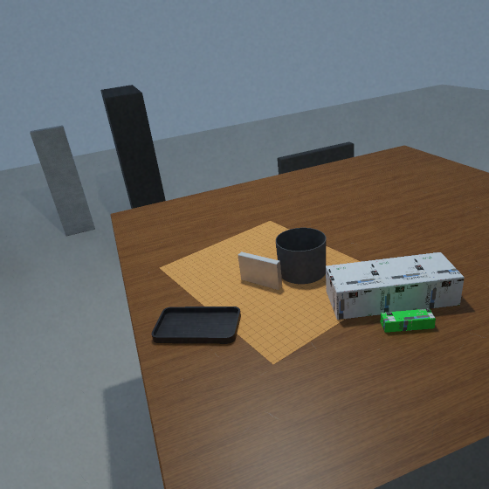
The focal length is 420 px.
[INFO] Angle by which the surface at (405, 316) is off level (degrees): 2 deg
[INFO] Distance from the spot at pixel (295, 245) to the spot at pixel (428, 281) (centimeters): 25.5 centimeters
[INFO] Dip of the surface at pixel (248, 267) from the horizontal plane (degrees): 90 deg
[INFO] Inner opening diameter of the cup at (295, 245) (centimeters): 8.6 centimeters
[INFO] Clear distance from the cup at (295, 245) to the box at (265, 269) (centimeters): 1.7 centimeters
